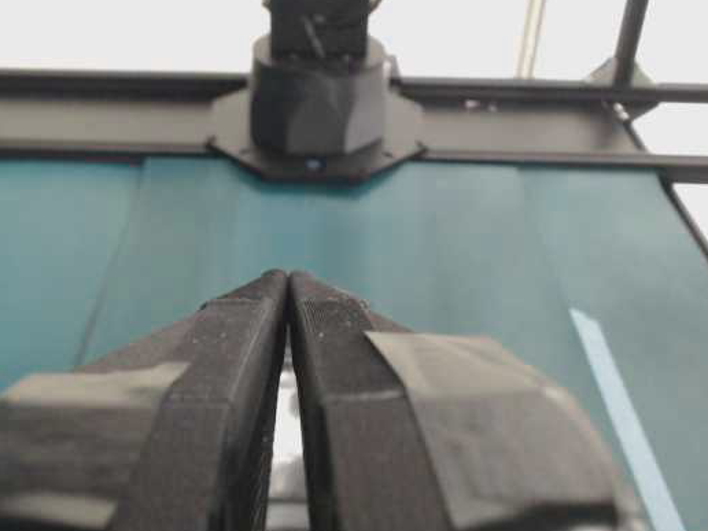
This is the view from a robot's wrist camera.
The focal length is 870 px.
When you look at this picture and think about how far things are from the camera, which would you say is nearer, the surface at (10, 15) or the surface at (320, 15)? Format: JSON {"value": "surface at (320, 15)"}
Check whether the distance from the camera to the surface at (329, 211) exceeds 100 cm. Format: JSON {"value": false}
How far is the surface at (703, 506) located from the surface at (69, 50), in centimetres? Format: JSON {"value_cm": 130.2}
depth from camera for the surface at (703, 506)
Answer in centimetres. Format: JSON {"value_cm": 43.1}
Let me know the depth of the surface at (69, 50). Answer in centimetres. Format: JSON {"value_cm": 145.1}
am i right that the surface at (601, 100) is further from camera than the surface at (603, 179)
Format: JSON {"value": true}
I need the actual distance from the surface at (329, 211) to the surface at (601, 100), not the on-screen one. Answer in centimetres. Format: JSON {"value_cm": 35.1}
